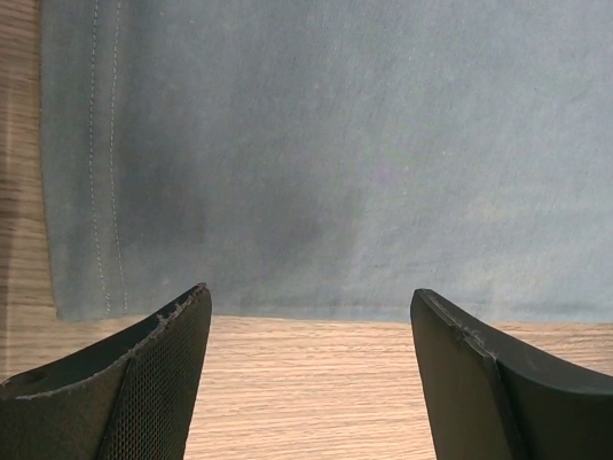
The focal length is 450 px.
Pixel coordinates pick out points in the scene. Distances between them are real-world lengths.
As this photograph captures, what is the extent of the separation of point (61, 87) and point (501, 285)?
0.211 meters

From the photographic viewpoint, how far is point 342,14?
0.538ft

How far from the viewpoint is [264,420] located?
202 millimetres

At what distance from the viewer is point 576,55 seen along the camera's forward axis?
0.676 ft

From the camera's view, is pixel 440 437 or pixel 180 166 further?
pixel 180 166

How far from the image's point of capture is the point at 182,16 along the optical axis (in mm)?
147

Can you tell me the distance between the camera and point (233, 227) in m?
0.172

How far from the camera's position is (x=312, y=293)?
0.191 m

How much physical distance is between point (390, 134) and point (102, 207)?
112 mm

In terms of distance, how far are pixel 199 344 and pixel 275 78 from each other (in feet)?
0.311

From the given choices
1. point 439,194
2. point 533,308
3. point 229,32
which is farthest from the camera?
point 533,308

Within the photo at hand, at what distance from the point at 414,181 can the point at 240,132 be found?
0.256ft

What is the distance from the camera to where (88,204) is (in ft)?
0.498

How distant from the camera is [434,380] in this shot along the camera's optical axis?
0.119 m

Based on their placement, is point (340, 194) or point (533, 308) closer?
point (340, 194)

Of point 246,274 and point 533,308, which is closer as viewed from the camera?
point 246,274

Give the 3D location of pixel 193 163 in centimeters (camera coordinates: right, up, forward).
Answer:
(-4.0, 2.3, 16.0)

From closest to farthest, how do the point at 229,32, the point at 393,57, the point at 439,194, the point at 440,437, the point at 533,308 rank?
the point at 440,437, the point at 229,32, the point at 393,57, the point at 439,194, the point at 533,308

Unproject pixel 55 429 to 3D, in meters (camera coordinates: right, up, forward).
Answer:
(-0.034, -0.027, 0.061)

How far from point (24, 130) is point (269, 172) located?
0.079 m

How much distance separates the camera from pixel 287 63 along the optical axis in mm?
162

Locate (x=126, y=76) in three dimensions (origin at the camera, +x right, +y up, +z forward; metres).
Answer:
(-0.057, 0.049, 0.146)

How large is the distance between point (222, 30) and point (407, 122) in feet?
0.262
